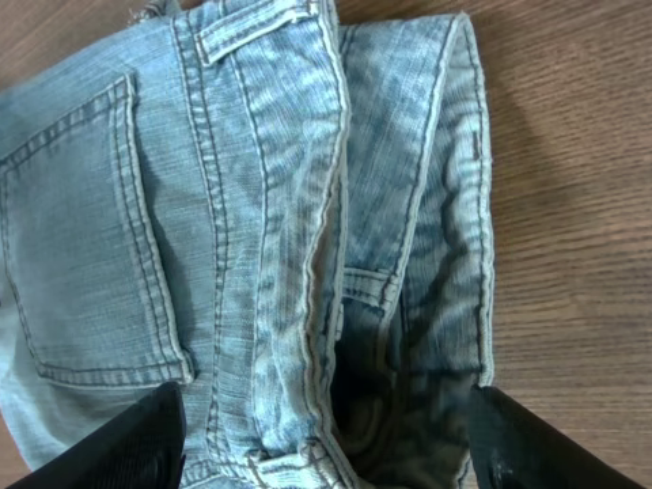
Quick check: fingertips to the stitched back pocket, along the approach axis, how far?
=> 126mm forward.
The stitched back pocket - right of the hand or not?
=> No
